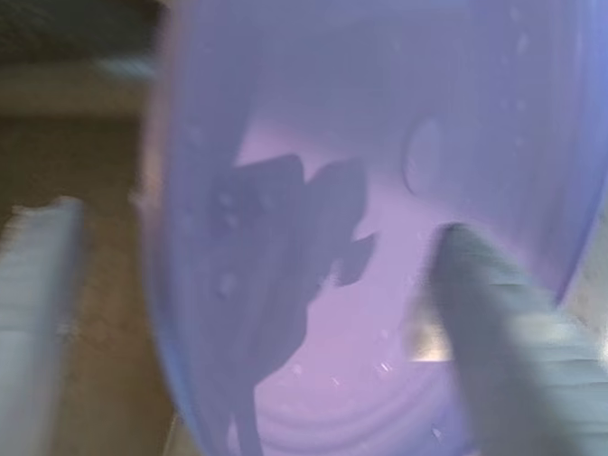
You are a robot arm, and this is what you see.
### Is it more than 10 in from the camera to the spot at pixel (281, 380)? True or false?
false

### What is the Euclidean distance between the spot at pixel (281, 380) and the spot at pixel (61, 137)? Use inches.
Looks like 5.6 in.

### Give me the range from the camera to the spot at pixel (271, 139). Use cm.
That's 13.0 cm.

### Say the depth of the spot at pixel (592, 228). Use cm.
24.9 cm, roughly.

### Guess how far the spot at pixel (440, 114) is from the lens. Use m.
It's 0.177 m away.

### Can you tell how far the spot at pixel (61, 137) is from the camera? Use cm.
That's 22.3 cm.

